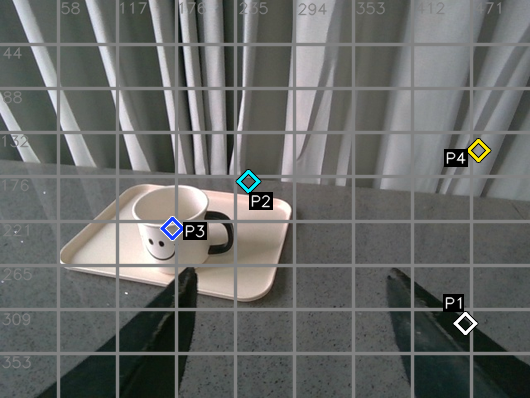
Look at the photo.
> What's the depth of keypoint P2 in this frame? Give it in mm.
654 mm
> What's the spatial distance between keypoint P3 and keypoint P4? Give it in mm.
495 mm
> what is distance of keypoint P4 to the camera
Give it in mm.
534 mm
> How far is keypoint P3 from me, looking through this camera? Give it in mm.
379 mm
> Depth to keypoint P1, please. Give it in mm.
74 mm
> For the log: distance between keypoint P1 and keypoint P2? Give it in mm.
589 mm
